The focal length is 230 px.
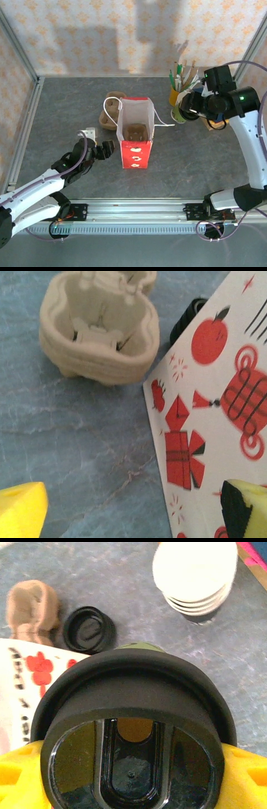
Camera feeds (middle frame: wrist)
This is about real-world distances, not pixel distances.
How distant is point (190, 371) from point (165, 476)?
0.099 m

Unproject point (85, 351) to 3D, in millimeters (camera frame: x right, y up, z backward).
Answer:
(-37, 41, -179)

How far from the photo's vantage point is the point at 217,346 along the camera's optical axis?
0.160 m

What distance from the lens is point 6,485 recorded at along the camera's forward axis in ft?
0.577

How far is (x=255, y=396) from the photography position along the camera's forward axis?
0.130 m

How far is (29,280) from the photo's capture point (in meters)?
0.286

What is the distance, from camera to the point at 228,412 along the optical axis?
5.80 inches

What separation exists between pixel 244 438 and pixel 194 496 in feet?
0.219

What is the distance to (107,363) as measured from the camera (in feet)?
0.611

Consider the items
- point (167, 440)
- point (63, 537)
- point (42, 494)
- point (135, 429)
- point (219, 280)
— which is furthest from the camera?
point (219, 280)

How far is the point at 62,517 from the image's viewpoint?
180 mm

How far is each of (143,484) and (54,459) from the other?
0.275 feet

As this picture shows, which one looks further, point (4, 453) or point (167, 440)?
point (167, 440)

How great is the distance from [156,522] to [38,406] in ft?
0.499

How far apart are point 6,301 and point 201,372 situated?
0.763ft

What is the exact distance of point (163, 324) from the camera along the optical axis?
13.49 inches

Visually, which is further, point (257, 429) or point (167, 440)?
point (167, 440)

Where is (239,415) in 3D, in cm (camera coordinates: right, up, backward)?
(6.3, -0.7, -13.9)

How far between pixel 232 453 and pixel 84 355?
12.7 cm

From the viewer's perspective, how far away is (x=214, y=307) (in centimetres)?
16.6

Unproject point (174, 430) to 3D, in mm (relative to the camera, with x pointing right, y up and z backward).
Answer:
(36, -23, -202)

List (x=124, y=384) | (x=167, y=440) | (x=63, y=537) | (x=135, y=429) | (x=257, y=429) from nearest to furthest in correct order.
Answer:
(x=257, y=429) < (x=63, y=537) < (x=167, y=440) < (x=135, y=429) < (x=124, y=384)

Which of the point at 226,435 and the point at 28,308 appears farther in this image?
the point at 28,308
